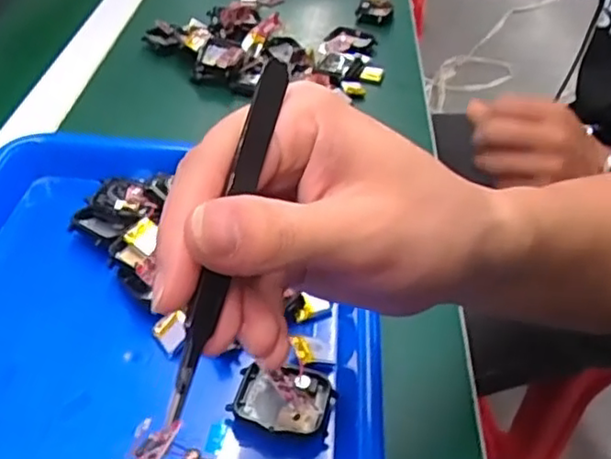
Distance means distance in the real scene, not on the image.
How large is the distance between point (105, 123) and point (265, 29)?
17.0cm

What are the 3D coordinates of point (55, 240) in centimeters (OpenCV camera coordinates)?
(-16.2, 0.7, 42.3)

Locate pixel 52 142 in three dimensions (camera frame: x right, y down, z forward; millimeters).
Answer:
(-169, -58, 439)

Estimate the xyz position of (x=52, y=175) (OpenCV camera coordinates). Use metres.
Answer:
(-0.173, -0.037, 0.447)

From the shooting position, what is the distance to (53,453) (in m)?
0.297

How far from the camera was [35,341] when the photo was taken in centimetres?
35.5

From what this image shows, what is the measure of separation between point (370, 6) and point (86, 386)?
1.703ft

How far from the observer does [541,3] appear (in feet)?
7.788

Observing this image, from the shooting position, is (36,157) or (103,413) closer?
(103,413)

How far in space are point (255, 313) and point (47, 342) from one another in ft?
0.653

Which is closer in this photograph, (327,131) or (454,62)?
(327,131)

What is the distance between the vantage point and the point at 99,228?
1.327 ft

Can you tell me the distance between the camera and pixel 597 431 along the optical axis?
120.9 cm

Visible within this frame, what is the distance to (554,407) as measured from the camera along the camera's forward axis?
89.9 cm

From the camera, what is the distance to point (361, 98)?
0.571 m

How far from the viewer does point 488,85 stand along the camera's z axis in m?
1.970

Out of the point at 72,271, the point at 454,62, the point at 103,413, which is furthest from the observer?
the point at 454,62

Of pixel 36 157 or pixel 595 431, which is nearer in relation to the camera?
pixel 36 157

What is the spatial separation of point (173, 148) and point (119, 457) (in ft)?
0.714

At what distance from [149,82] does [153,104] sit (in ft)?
0.095

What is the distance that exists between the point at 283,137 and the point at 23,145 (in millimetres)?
291

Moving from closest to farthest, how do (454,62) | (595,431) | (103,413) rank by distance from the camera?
(103,413)
(595,431)
(454,62)

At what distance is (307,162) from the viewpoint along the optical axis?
208 millimetres
